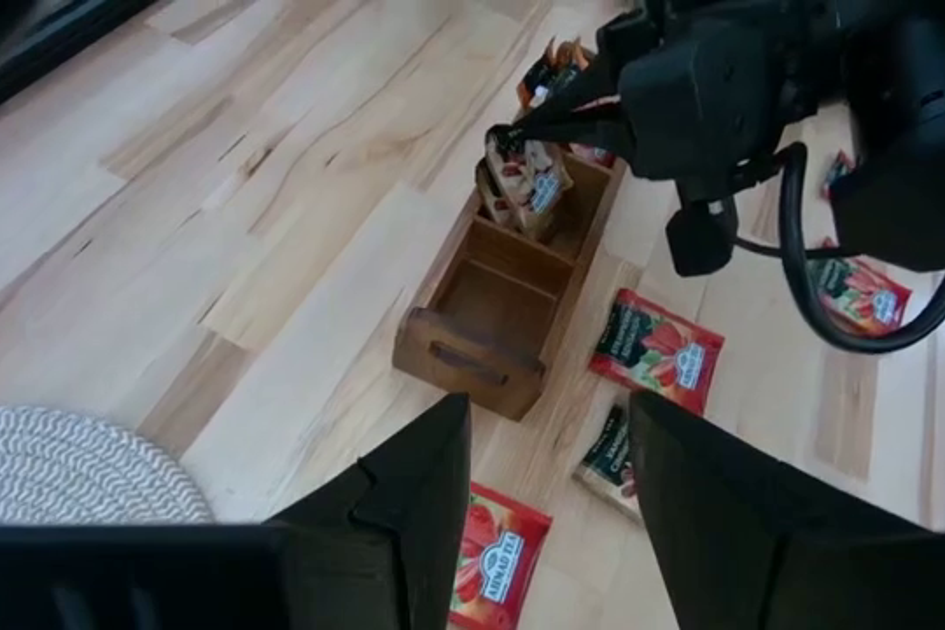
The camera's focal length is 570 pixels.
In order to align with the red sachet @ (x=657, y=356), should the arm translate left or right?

Right

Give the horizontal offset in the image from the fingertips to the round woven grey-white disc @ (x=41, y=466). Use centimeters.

21.8 centimeters to the left

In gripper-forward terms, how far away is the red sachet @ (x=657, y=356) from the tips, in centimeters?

22.7 centimeters

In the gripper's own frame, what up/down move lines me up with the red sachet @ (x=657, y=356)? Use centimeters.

8.5 centimeters down

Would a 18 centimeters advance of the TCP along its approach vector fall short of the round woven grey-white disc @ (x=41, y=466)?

No

